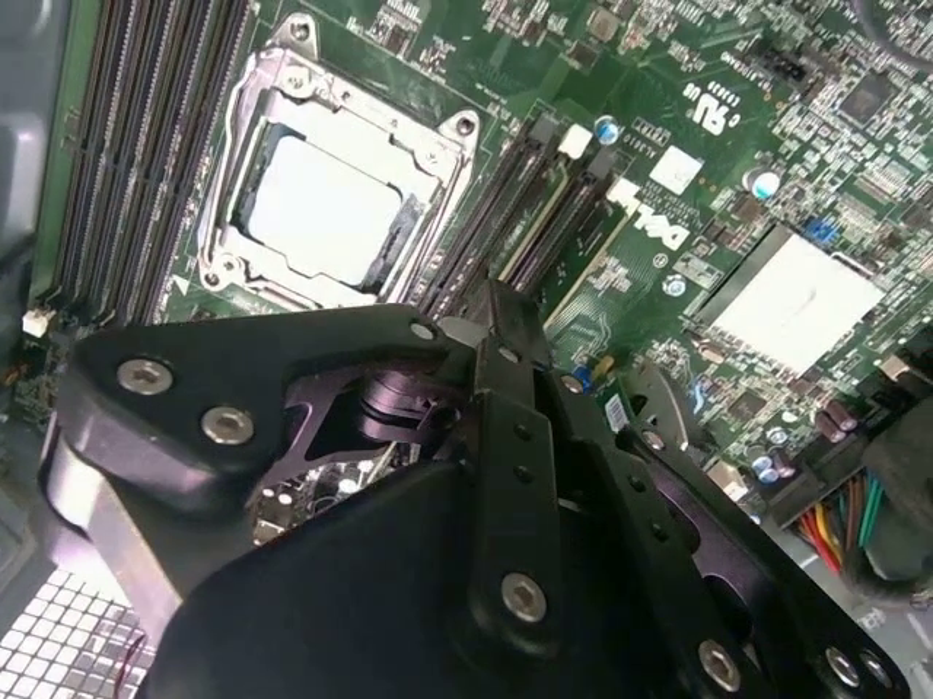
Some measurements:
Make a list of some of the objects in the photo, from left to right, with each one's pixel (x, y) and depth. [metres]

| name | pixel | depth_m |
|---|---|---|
| green motherboard | [732, 198] | 0.192 |
| black cable | [836, 523] | 0.228 |
| multicolored wire bundle | [840, 524] | 0.226 |

